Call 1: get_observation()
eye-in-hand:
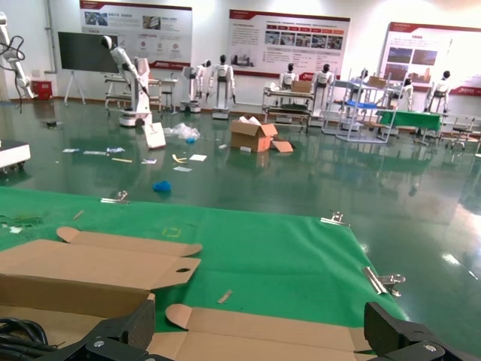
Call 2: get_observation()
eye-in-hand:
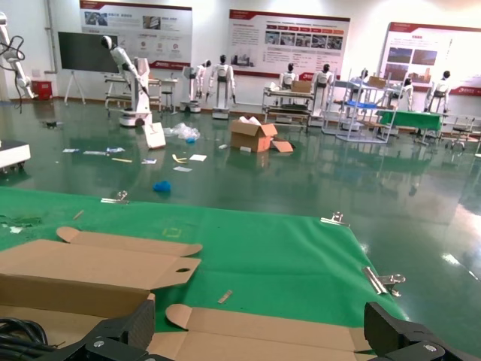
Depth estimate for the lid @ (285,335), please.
Roughly 1.4 ft from the viewpoint.
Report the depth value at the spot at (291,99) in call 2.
Its depth is about 20.4 ft.
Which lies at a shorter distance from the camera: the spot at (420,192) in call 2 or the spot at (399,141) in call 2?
The closer one is the spot at (420,192) in call 2.
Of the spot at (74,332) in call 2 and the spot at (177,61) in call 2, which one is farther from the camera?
The spot at (177,61) in call 2 is the more distant one.
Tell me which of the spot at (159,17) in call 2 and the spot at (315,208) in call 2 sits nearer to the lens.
The spot at (315,208) in call 2 is closer to the camera.
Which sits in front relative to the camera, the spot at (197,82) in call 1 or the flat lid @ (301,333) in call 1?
The flat lid @ (301,333) in call 1 is nearer the lens.
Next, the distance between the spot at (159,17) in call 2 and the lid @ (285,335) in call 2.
I'd say 22.8 ft.
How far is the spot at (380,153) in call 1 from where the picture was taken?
Close to 16.0 ft.
